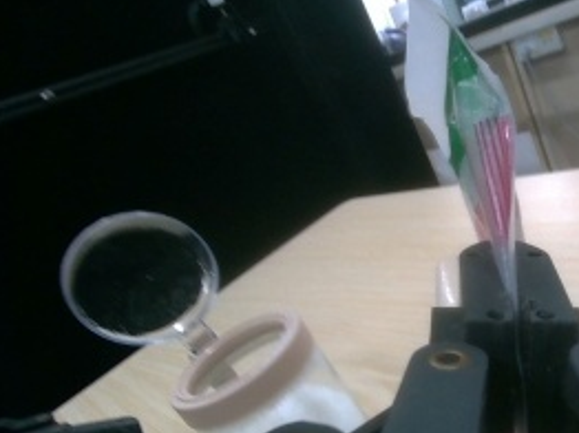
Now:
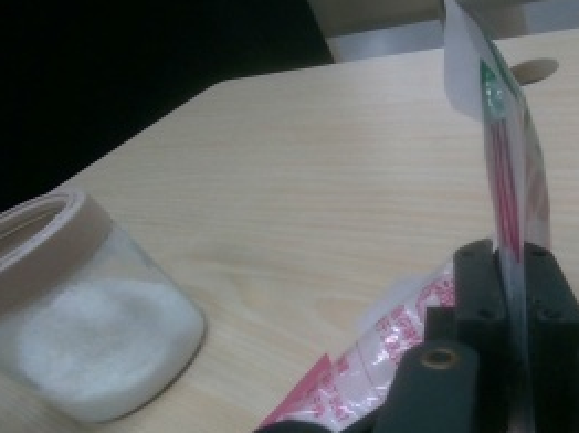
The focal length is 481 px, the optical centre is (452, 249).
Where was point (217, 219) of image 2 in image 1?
[365, 329]
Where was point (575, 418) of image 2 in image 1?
on the gripper
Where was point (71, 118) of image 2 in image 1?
[221, 228]
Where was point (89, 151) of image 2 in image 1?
[230, 255]
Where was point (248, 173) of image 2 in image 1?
[388, 286]
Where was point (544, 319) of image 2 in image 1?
on the gripper
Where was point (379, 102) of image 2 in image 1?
hidden
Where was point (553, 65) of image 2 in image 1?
out of view
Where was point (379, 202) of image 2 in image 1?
hidden
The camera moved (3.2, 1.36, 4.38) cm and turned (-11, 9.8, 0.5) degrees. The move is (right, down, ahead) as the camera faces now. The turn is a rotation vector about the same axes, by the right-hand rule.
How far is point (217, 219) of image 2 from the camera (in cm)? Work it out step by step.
Same point in image 1: (365, 329)
Lens distortion: small
With the camera's turn undone = (365, 329) rotated by (11, -9.8, -0.5) degrees = (278, 238)
Shift in x = 278 - 217 = 61 px
Pixels from centre = 278 - 452 = -174 px
Depth = (focal length * move right - pixels from centre * move ahead) / shift = (481 * 3.2 - (-174) * 4.38) / 61 = (1539.2 - (-762.12)) / 61 = 2301.32 / 61 = 37.7 cm
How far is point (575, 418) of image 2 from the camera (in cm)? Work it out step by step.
Same point in image 1: it moves with the camera, so can't triangulate
Depth ≈ 7.2 cm
